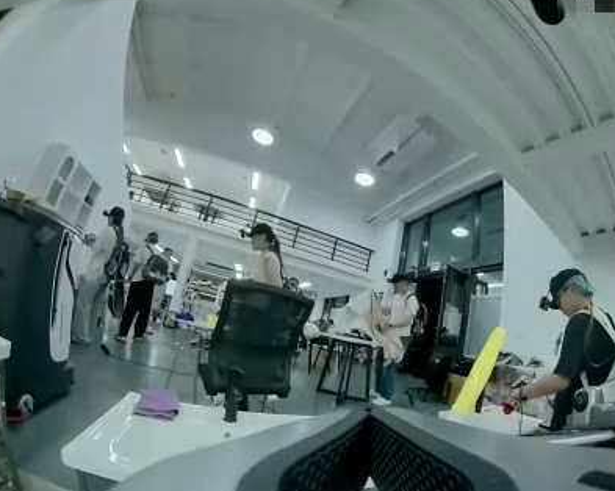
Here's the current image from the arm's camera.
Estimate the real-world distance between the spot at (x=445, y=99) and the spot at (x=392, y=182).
18.4 ft
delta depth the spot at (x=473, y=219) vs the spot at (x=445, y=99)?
10.6 ft
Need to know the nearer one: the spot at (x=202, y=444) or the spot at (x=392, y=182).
The spot at (x=202, y=444)
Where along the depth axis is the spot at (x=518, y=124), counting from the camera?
4.5 ft
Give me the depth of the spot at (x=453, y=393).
8.3 ft
